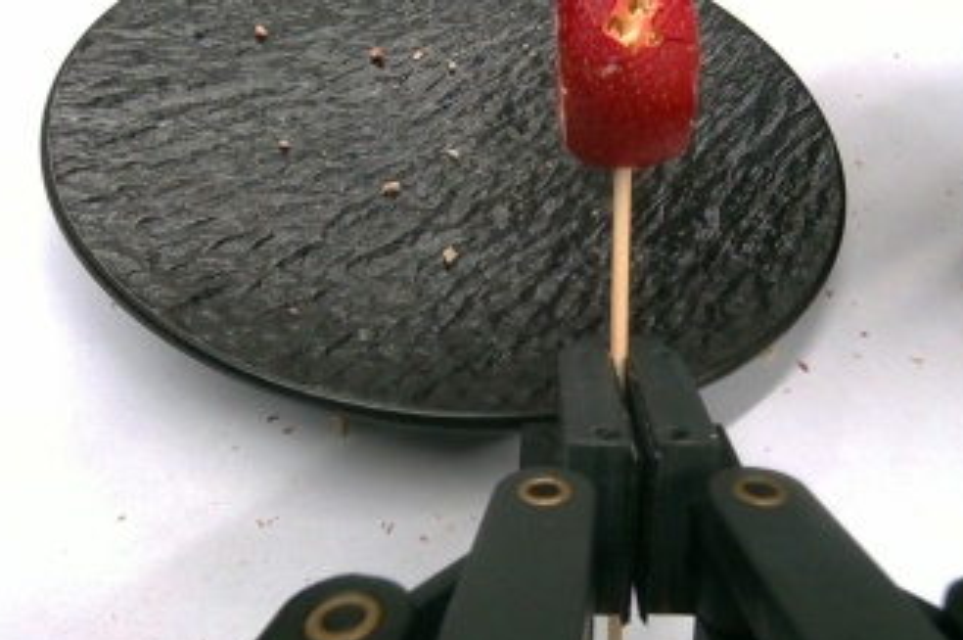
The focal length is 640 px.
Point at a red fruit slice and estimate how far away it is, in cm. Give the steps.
Position in the image: (629, 42)
Edges: (559, 83), (694, 83)
Span in the image = 694 - 559 = 135 px
Actual span ≈ 1.8 cm
Distance from the camera = focal length · actual span / span in the image = 640 · 1.8 / 135 = 8.5 cm
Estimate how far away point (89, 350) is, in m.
0.140
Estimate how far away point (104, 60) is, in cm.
16.4
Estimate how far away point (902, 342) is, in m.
0.176
